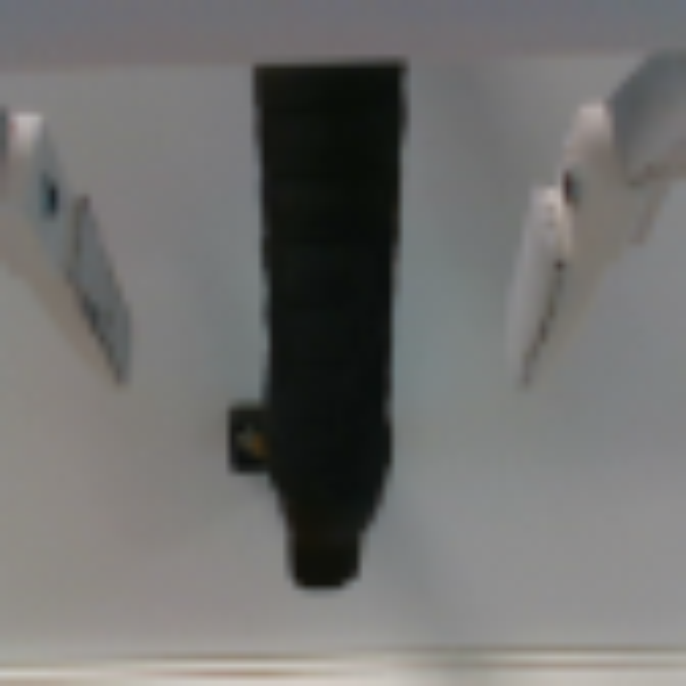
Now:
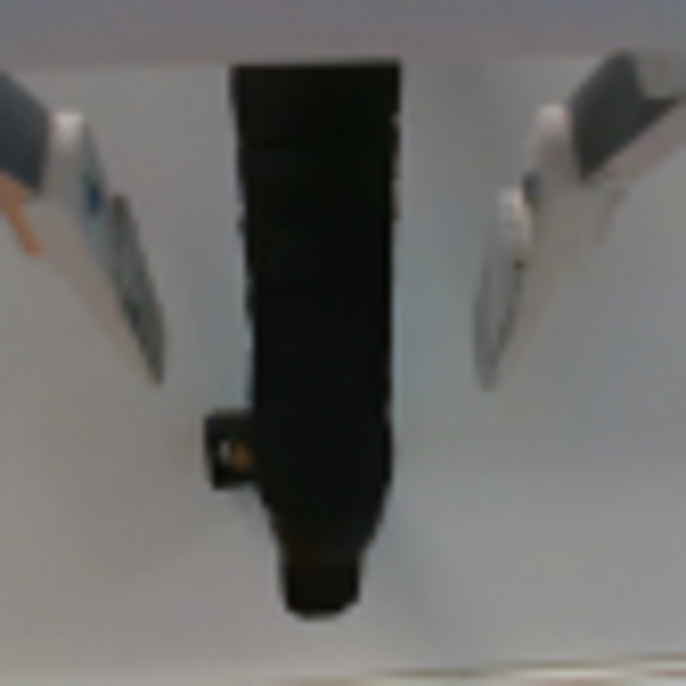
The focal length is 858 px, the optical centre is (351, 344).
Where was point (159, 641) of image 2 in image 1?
[179, 612]
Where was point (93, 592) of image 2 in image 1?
[120, 565]
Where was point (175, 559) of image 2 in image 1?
[194, 538]
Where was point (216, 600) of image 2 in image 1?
[231, 576]
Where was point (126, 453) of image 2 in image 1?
[151, 441]
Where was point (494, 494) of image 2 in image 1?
[488, 485]
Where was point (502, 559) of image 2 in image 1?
[495, 546]
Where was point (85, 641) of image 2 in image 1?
[113, 610]
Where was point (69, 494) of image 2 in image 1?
[99, 476]
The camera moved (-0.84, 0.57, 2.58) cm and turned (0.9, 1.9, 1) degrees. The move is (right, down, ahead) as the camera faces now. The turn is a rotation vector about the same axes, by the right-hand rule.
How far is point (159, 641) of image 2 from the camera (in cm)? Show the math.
Match in image 1: (179, 612)
Lens distortion: small
Without the rotation = (179, 612) rotated by (-0.9, -1.9, -1) degrees = (153, 632)
Shift in y = 632 − 641 = -9 px, too small to triangulate
Estimated depth ≈ 31.8 cm
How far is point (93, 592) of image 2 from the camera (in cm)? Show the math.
Match in image 1: (120, 565)
Lens distortion: small
Without the rotation = (120, 565) rotated by (-0.9, -1.9, -1) degrees = (92, 586)
Shift in y = 586 − 592 = -6 px, too small to triangulate
Estimated depth ≈ 30.8 cm
